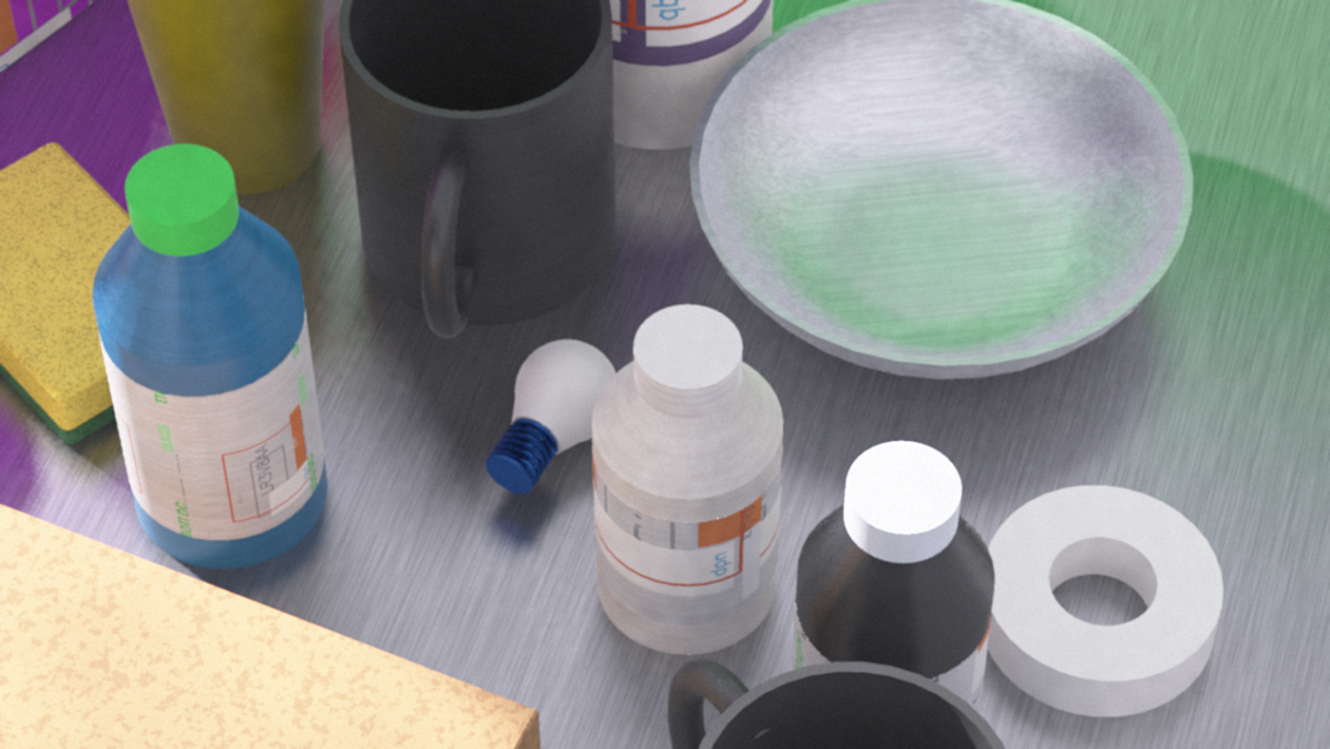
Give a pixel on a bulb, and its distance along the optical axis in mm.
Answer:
[549, 411], 1039 mm

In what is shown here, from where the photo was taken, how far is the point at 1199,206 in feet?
3.689

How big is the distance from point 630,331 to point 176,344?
18.6 centimetres

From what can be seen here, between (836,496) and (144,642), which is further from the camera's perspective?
(836,496)

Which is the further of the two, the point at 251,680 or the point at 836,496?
the point at 836,496

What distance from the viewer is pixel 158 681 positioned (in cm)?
95.1

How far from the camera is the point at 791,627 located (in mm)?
1020

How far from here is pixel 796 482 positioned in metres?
1.054

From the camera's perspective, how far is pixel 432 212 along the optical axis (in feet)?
3.333

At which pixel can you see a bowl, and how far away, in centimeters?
(940, 183), 112.5 centimeters

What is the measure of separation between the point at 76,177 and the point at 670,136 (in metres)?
0.195

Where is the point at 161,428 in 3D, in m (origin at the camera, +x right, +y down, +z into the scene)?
(-0.145, 0.015, 0.983)

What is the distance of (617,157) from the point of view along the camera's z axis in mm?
1138

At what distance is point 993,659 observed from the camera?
101.3 centimetres

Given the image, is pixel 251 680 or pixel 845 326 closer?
pixel 251 680

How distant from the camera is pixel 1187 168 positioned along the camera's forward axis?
3.550 ft

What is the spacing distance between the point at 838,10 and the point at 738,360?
0.222 m

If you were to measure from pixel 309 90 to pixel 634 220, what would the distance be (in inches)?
4.49

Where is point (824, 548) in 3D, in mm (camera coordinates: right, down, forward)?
(43, 47, 913)
